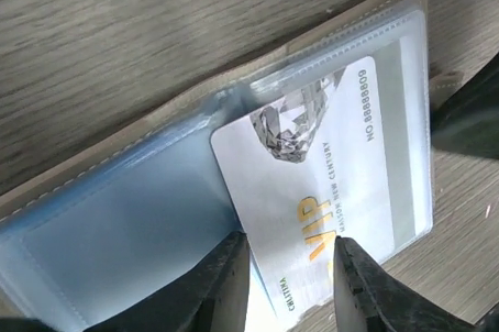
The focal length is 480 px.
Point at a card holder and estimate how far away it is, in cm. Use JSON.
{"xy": [81, 242], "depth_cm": 11.5}
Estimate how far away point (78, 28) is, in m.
0.102
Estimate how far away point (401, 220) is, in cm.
18.2
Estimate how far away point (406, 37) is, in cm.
14.4
